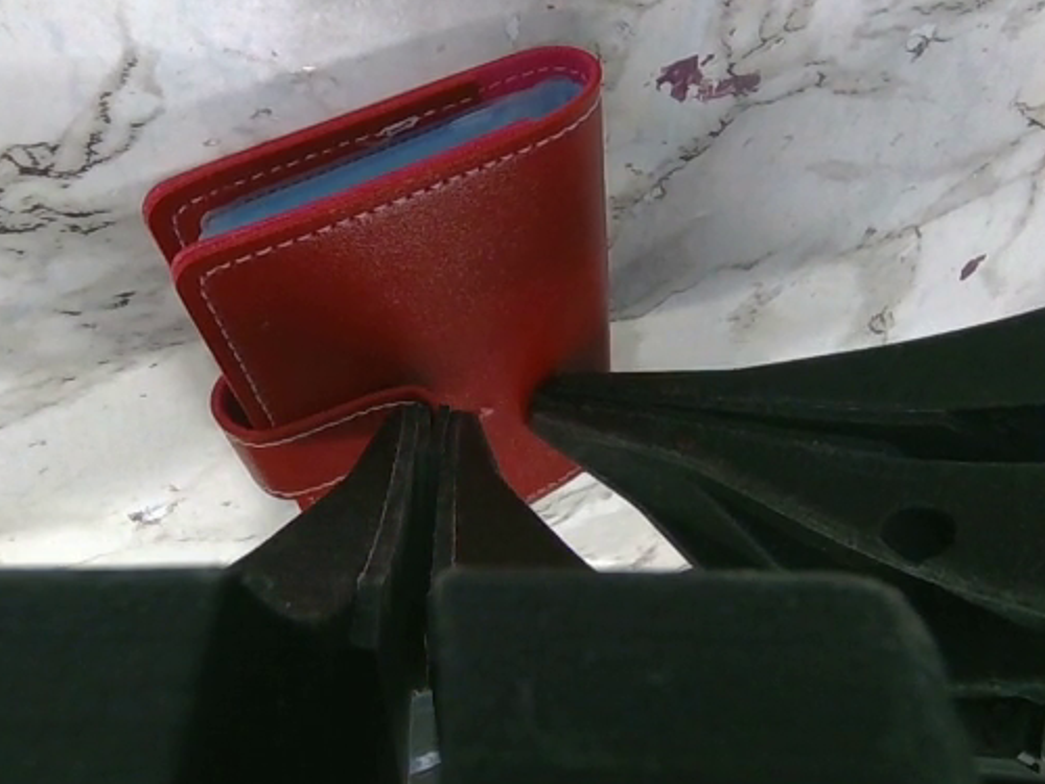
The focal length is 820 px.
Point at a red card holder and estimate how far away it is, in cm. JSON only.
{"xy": [446, 281], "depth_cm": 13.7}
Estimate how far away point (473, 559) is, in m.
0.08
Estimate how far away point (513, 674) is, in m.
0.03
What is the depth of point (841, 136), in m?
0.19
